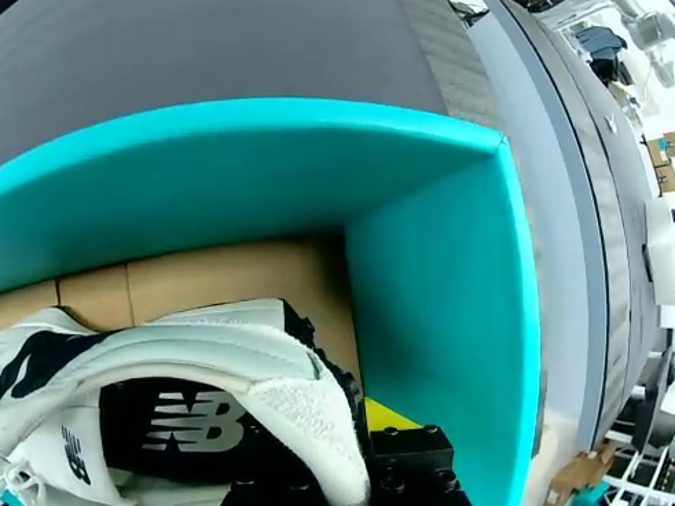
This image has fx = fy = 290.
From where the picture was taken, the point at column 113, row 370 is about 63 millimeters away.
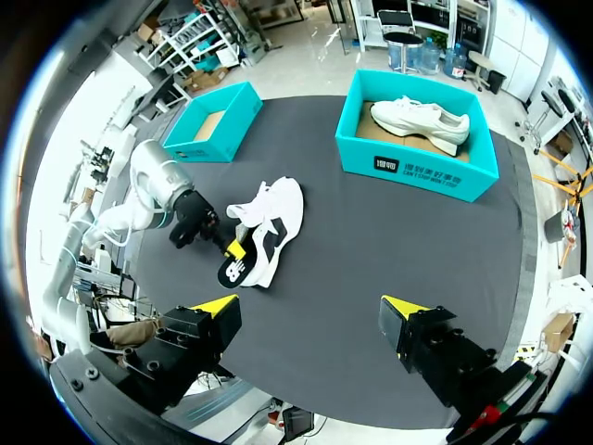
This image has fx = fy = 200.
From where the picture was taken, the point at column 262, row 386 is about 405 millimeters away.
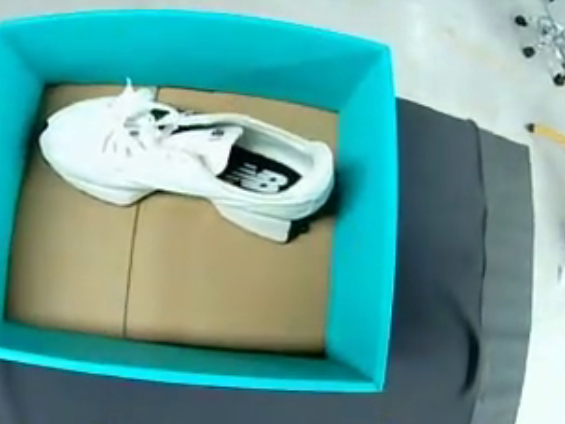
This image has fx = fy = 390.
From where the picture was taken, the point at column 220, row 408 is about 367 millimeters away.
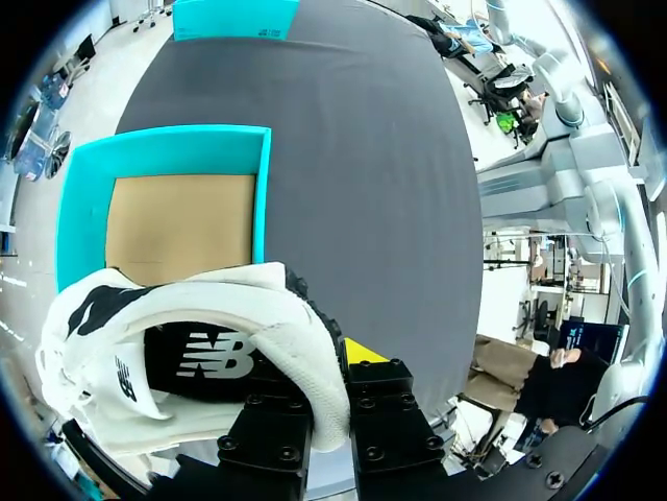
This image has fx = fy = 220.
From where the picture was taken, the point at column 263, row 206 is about 208 millimeters away.
